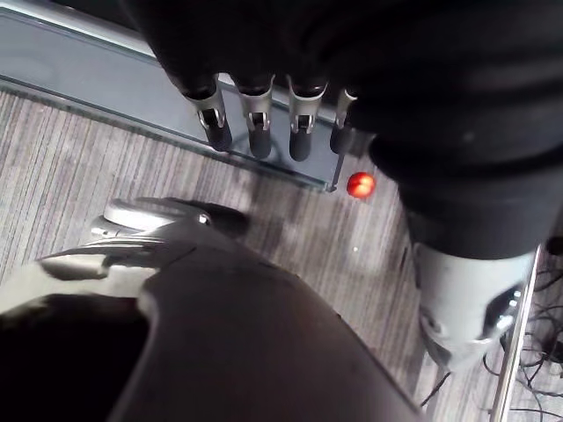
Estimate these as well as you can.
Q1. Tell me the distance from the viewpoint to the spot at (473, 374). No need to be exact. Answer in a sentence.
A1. The camera is separated from the spot at (473, 374) by 25 inches.

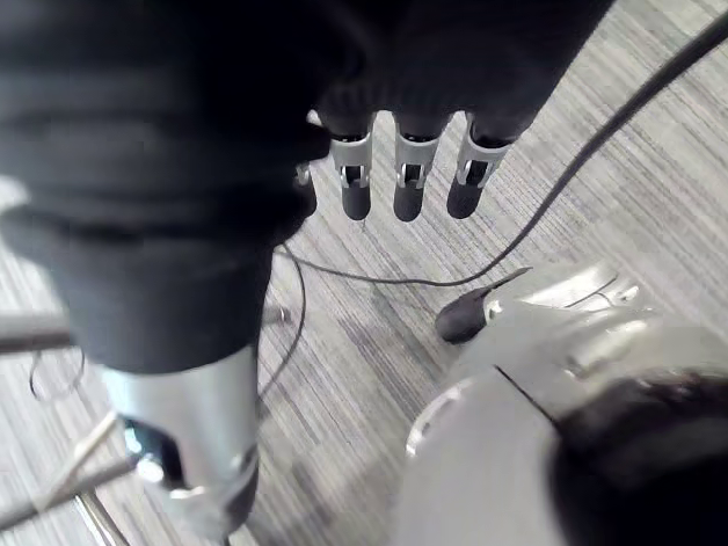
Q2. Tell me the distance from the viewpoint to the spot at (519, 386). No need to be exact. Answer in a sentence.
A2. The camera is separated from the spot at (519, 386) by 6 inches.

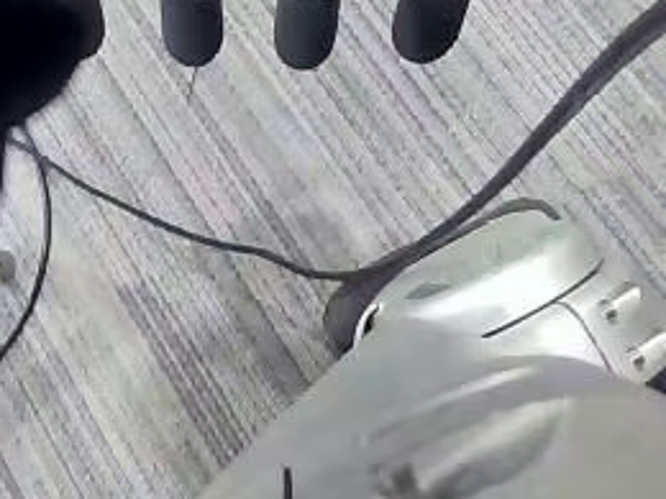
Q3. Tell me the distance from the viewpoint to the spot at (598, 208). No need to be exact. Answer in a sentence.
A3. The camera is separated from the spot at (598, 208) by 23 inches.

